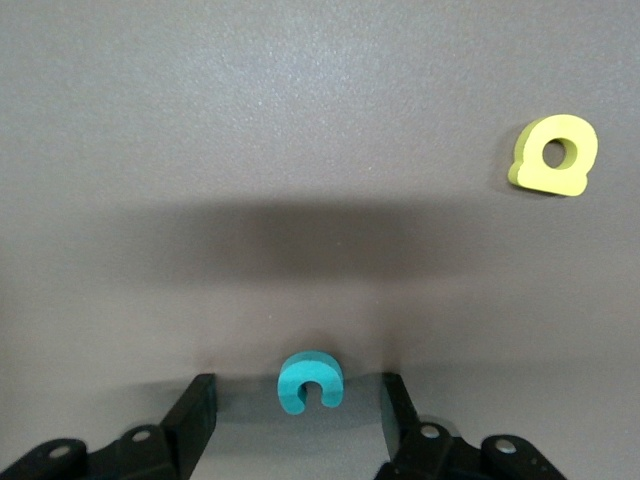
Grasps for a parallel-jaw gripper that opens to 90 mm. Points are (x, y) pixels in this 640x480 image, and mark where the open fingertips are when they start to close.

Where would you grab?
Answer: [[484, 146], [615, 164]]

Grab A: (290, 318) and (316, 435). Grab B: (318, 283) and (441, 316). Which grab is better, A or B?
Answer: A

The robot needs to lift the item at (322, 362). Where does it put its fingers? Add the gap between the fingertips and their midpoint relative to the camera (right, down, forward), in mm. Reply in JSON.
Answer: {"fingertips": [[252, 377], [370, 379]], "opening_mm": 45, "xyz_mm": [-4, 51, 147]}

